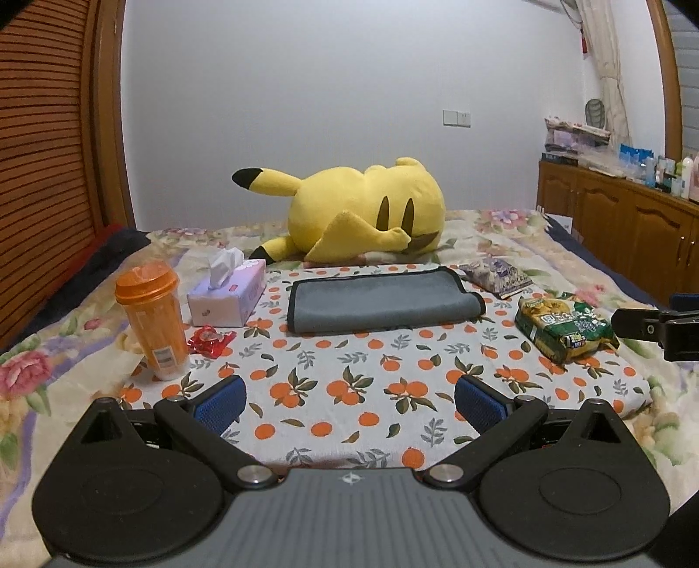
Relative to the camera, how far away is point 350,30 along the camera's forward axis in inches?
51.21

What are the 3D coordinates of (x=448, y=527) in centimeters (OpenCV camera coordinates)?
(1.6, 3.8, 4.4)

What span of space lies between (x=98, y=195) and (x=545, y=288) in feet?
3.937

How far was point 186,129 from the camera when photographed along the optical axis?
1470mm

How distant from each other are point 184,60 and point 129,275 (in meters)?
1.785

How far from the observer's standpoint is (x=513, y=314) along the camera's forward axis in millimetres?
487

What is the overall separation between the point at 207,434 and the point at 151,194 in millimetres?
2059

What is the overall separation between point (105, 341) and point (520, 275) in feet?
2.547

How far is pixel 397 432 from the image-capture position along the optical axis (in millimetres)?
294

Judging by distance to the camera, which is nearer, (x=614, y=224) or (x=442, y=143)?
(x=614, y=224)

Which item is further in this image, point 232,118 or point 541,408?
point 232,118

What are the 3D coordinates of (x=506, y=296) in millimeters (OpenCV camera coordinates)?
(278, -12, 543)

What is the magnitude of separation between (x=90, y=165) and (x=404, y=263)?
94.8cm

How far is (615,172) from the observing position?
1065 millimetres

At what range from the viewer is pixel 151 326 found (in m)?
0.320

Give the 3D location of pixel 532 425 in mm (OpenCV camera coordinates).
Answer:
(51, 35, 77)

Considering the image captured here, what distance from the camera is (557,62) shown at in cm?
134.6

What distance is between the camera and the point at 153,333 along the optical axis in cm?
32.4

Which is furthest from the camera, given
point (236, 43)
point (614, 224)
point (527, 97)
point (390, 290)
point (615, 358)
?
point (527, 97)

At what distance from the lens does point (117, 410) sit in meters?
0.076

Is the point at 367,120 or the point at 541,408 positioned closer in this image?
the point at 541,408

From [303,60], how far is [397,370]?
67.83 inches

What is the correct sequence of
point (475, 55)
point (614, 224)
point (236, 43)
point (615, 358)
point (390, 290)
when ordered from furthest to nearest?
1. point (475, 55)
2. point (236, 43)
3. point (614, 224)
4. point (390, 290)
5. point (615, 358)
